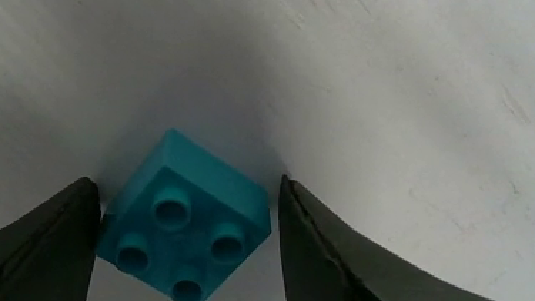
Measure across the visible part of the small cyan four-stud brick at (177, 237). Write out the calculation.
Actual span ≈ 3.6 cm
Edge pixels: (147, 283), (226, 164)
Apparent span = √((226 − 147)² + (283 − 164)²) = 143 px
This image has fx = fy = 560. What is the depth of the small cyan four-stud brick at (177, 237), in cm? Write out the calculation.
Distance from the camera = focal length × actual span / apparent span = 560 × 3.6 / 143 = 14.1 cm
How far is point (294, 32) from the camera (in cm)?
13.0
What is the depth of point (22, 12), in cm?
12.9
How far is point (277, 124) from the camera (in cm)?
14.0
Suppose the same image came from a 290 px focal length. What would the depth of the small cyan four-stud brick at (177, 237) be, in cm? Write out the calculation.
Distance from the camera = focal length × actual span / apparent span = 290 × 3.6 / 143 = 7.3 cm
